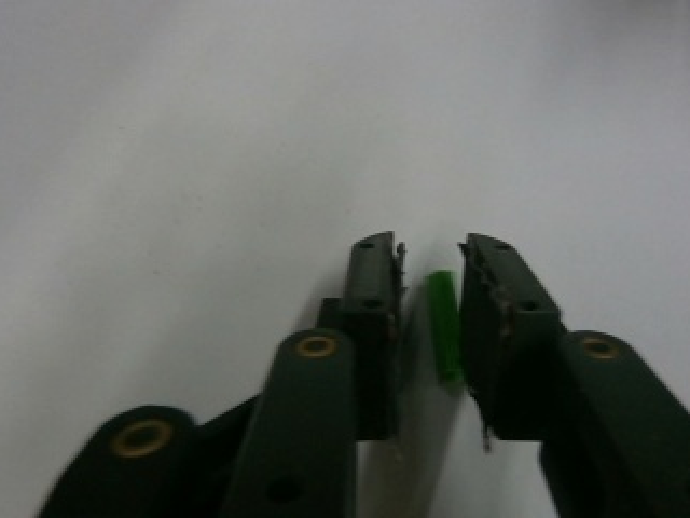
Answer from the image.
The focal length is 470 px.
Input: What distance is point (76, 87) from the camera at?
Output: Approx. 13.1 cm.
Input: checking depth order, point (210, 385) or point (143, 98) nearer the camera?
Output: Point (210, 385).
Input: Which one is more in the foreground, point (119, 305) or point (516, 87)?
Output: Point (119, 305).
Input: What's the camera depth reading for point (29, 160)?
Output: Approx. 12.0 cm.
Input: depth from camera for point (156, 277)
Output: Approx. 10.9 cm.
